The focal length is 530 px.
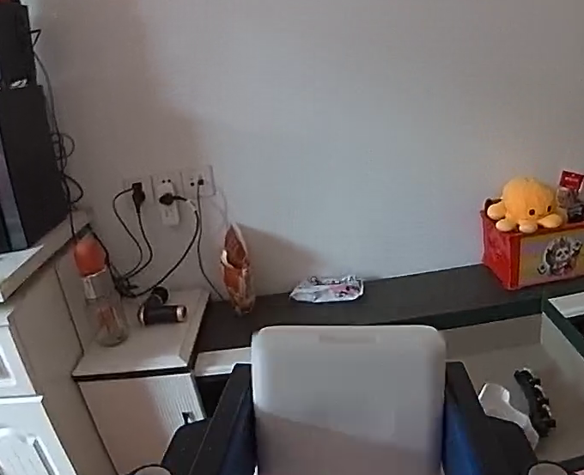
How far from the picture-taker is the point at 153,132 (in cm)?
139.2

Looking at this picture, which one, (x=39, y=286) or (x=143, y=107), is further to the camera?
(x=143, y=107)

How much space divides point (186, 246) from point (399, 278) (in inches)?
24.09

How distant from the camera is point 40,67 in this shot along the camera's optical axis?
1.30 meters

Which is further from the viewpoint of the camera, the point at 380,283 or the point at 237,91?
the point at 380,283

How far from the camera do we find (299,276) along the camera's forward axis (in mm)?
1519

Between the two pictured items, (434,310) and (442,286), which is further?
(442,286)

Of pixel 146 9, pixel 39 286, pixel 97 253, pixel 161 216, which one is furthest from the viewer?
pixel 161 216

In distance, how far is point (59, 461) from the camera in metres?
1.07

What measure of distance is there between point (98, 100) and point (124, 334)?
0.63 metres

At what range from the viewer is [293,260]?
150.4cm

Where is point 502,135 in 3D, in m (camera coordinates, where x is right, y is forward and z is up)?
(0.594, 1.400, 0.293)

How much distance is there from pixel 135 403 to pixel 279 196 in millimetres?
667

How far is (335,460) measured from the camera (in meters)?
0.09

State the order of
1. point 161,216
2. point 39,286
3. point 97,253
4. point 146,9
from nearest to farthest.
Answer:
point 39,286 < point 97,253 < point 146,9 < point 161,216

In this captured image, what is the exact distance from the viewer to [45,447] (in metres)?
1.05

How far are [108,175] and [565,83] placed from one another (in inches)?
52.85

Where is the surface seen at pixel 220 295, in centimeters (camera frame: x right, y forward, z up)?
(-20.9, 152.0, -16.8)

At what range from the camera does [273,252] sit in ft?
4.92

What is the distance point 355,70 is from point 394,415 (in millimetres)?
1352

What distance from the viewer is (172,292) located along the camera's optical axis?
149.5cm

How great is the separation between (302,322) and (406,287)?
316 millimetres

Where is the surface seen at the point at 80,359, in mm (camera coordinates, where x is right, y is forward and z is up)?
(-532, 1224, -300)
